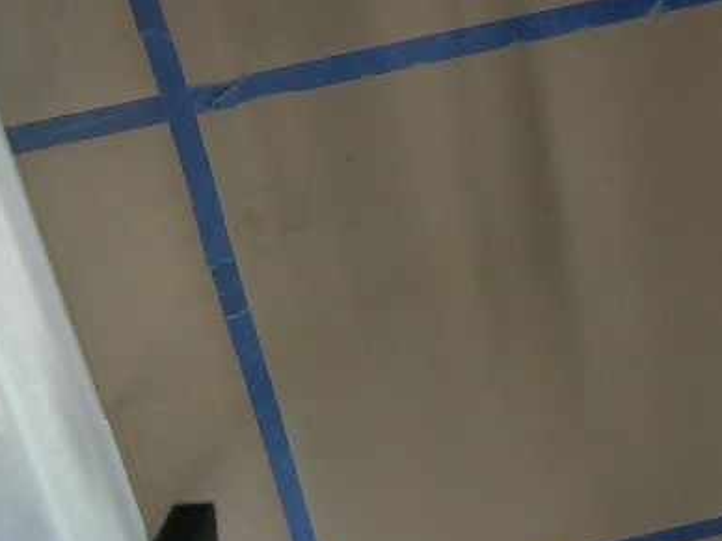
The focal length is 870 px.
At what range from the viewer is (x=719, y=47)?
12.10 inches

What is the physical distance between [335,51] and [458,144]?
0.06 metres

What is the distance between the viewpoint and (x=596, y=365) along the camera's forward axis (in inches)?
14.09

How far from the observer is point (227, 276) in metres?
0.33

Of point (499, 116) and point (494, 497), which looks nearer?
point (499, 116)

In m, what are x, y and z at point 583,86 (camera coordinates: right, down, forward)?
(0.082, -0.068, 0.311)

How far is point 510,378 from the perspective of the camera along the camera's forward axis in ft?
1.17

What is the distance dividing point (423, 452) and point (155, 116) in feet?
0.58

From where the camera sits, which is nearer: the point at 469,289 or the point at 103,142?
the point at 103,142

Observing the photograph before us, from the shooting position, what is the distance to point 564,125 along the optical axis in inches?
12.46

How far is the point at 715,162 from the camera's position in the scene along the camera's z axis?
32.5 cm

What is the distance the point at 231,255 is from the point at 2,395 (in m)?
0.10

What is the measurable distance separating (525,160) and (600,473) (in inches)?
5.83

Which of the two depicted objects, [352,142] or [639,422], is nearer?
[352,142]

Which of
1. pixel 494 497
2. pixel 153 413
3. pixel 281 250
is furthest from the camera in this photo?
pixel 494 497

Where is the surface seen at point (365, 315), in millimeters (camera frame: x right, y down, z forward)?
(2, 17, 342)

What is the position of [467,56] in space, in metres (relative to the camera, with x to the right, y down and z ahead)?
(0.038, -0.077, 0.304)

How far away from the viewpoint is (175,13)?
0.963ft

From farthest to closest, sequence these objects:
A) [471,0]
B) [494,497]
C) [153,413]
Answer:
[494,497]
[153,413]
[471,0]

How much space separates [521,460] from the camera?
1.227ft

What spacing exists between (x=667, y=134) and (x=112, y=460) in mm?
253

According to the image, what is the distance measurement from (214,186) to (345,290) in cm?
6.4

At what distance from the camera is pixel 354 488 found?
0.37 meters
